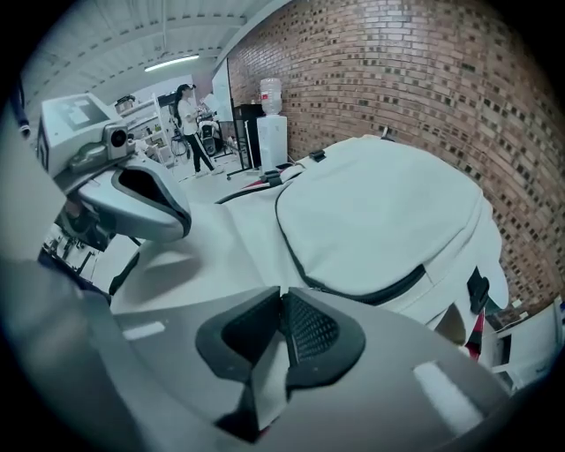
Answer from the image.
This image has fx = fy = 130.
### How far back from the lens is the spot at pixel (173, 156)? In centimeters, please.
262.2 centimeters, roughly.

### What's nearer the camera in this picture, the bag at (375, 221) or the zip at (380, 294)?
The closer one is the zip.

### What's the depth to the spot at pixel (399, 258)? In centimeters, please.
Looks like 10.1 centimeters.

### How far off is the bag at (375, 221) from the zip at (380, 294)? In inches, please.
Approximately 3.1 inches.

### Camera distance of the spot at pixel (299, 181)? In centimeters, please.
Depth: 23.5 centimeters.

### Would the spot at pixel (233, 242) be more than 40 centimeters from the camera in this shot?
no

